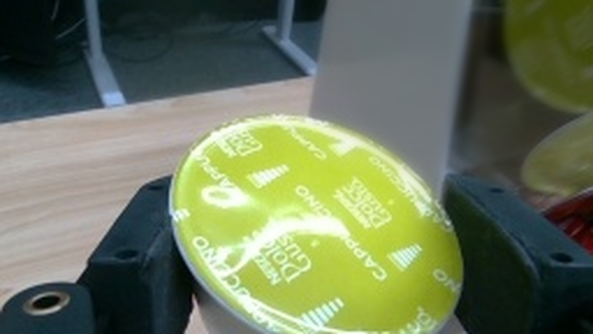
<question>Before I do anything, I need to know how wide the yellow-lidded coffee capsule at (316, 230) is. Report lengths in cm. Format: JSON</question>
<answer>{"answer_cm": 4.7}</answer>
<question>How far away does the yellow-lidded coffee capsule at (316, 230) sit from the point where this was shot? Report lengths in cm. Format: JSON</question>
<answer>{"answer_cm": 7.6}</answer>
